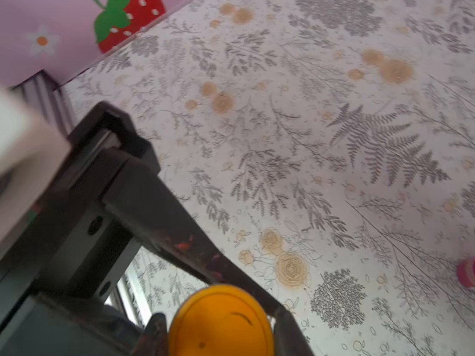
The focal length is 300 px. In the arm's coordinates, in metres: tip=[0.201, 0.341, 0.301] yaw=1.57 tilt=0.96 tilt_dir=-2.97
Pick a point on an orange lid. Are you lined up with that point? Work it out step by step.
Orange lid: pixel (221, 354)
Spot straight below the gripper: (220, 331)
Gap right in the picture ~ 0.003 m
Gap up in the picture ~ -0.005 m
Picture right, in the arm's axes = (cos(yaw), sin(yaw)) = (cos(1.57), sin(1.57)) = (0.001, 1.000)
Picture up, in the arm's axes = (-sin(yaw), cos(yaw)) = (-1.000, 0.001)
Move = gap right * picture right + gap up * picture up = 0.003 * (0.001, 1.000) + (-0.005) * (-1.000, 0.001) = (0.005, 0.003) m
New position = tip + move = (0.201, 0.341) + (0.005, 0.003) = (0.206, 0.344) m
Distance to move = sqrt(0.005**2 + 0.003**2) = 0.006 m
Lined up (within 0.02 m)? 0.006 < 0.02, so yes
